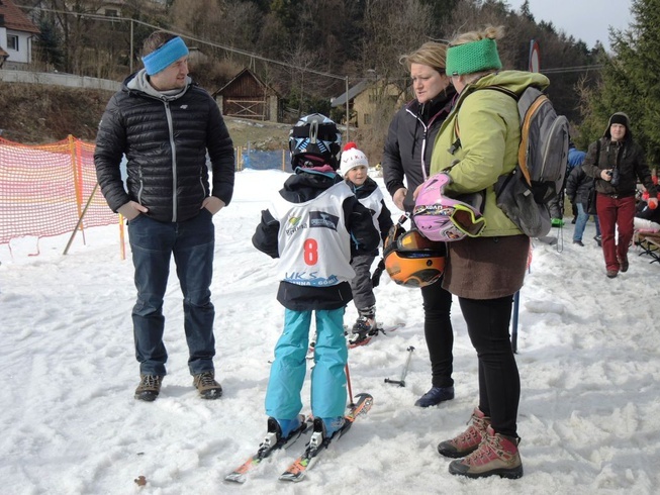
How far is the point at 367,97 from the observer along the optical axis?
57861 mm

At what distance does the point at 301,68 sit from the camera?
202 ft

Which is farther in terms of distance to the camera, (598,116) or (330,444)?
(598,116)

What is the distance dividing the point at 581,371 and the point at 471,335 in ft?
6.26

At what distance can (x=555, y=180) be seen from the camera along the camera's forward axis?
2.85 metres

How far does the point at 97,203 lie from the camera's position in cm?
1204

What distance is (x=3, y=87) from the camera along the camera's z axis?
145 feet

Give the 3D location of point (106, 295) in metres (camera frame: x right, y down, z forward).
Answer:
(-2.55, 0.55, 7.02)

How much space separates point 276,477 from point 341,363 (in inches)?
26.8

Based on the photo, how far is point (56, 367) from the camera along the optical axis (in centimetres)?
467

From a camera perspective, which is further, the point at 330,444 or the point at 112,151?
the point at 112,151

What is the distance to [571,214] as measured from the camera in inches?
669

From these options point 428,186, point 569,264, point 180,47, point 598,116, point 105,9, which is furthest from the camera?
point 105,9

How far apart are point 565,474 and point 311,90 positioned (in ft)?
207

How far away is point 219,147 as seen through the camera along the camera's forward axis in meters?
4.31

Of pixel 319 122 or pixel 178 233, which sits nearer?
pixel 319 122

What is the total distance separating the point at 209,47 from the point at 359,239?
222 ft

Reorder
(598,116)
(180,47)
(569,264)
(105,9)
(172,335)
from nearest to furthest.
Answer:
(180,47) → (172,335) → (569,264) → (598,116) → (105,9)

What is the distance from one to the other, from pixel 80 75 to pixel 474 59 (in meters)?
60.0

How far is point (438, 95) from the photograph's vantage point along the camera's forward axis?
373 centimetres

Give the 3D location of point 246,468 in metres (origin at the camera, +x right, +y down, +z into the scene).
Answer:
(-0.42, 1.12, 3.10)

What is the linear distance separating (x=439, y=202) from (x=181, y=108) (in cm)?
204

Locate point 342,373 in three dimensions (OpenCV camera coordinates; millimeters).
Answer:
(68, 696, 3365)
